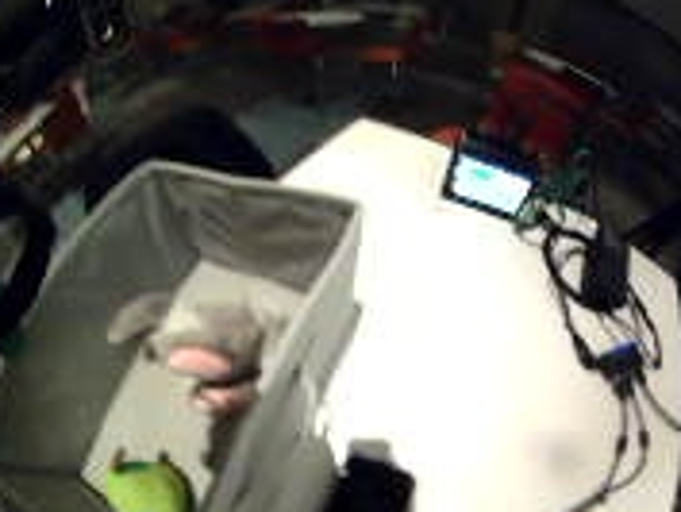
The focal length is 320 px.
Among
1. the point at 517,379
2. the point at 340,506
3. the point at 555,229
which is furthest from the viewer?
the point at 555,229

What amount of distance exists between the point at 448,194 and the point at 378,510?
438mm

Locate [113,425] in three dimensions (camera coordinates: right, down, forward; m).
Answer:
(-0.243, 0.167, 0.241)

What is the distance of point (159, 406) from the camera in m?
0.260

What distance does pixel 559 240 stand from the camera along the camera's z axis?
1.446 ft

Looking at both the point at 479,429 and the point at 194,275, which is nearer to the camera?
the point at 479,429

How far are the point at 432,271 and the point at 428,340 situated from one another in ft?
0.330

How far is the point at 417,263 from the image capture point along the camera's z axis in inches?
15.88

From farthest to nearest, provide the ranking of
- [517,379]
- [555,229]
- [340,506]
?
[555,229], [517,379], [340,506]

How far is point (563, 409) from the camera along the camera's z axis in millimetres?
269

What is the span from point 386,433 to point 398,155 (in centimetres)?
48.6

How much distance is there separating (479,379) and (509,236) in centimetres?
24.6

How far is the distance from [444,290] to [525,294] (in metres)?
0.118

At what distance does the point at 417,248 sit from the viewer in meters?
0.422

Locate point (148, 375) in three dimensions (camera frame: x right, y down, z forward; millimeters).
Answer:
(-210, 121, 283)

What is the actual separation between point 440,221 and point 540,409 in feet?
0.967

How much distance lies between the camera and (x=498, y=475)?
230 millimetres

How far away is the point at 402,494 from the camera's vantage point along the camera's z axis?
0.216 m

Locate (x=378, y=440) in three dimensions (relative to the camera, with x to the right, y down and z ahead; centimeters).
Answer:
(3.7, 17.1, 25.9)

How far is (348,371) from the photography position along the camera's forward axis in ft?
1.007

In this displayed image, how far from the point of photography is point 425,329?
0.340m

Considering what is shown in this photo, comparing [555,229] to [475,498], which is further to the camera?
[555,229]

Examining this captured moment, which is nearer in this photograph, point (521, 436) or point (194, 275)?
point (521, 436)
